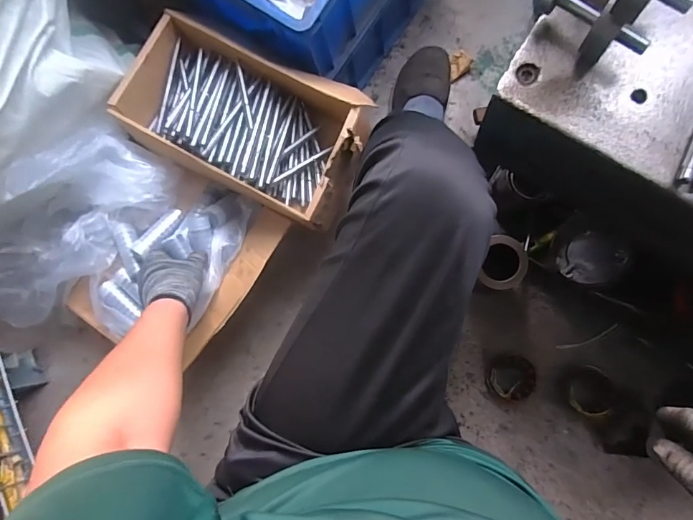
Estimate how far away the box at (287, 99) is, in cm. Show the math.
Endpoints: (115, 89), (346, 200)
Actual span: about 41.3 cm
Span in the image = sqrt((346 - 115)^2 + (200 - 89)^2) = 256 px
Focal length: about 430 px
Distance = focal length * actual span / span in the image = 430 * 41.3 / 256 = 69.4 cm
